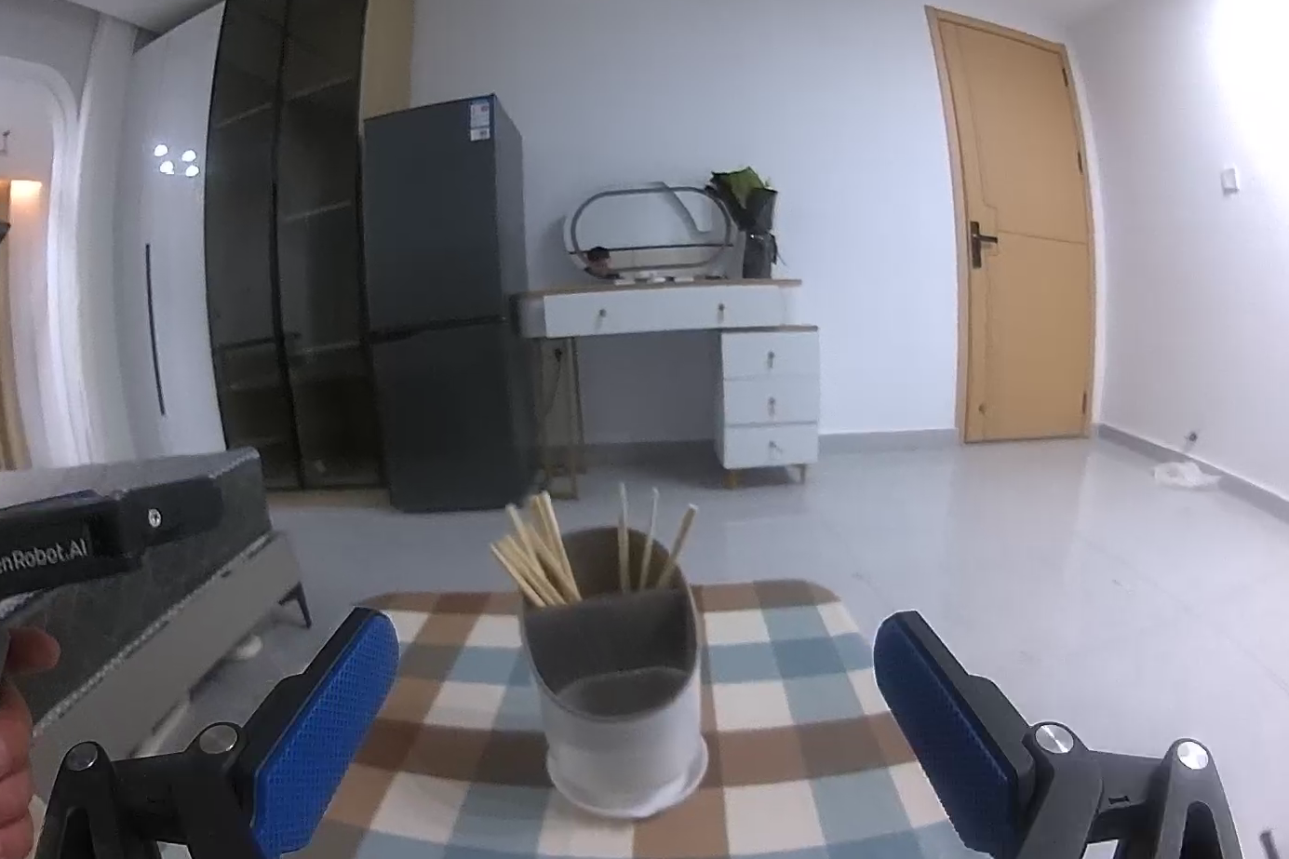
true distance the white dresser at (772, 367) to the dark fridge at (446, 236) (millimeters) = 1157
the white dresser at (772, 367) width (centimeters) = 35.5
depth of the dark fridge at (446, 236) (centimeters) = 168.6
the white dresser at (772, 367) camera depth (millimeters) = 1878
